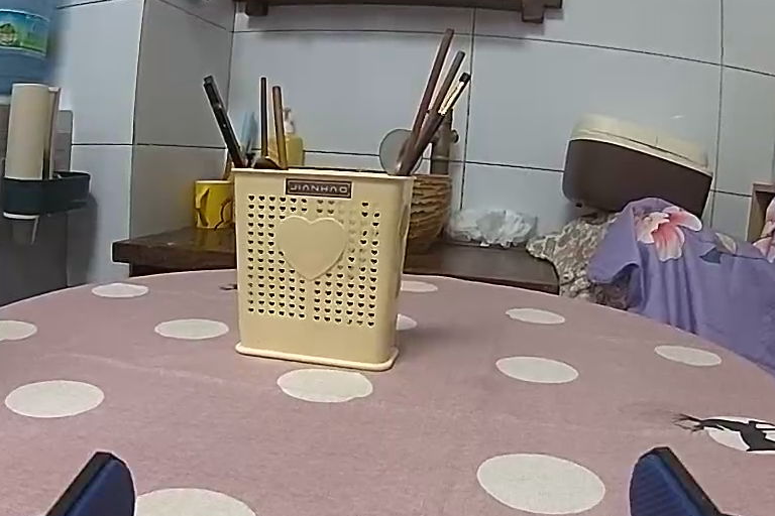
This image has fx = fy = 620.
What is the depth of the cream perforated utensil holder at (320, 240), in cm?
50.3
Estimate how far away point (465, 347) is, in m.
0.573
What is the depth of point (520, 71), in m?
1.318
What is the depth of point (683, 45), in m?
1.228
